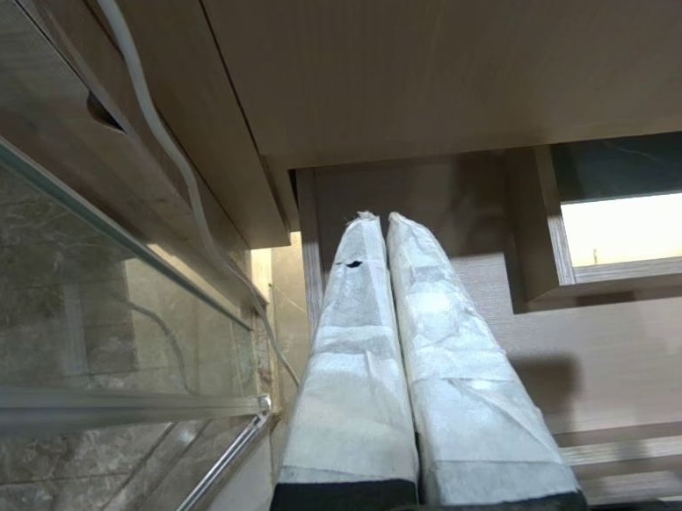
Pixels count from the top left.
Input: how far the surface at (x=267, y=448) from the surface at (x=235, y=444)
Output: ~53 millimeters
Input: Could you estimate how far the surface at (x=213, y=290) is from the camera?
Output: ~560 millimeters
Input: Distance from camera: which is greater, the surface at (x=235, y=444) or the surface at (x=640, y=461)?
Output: The surface at (x=235, y=444)
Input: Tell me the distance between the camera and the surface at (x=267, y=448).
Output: ~768 millimeters
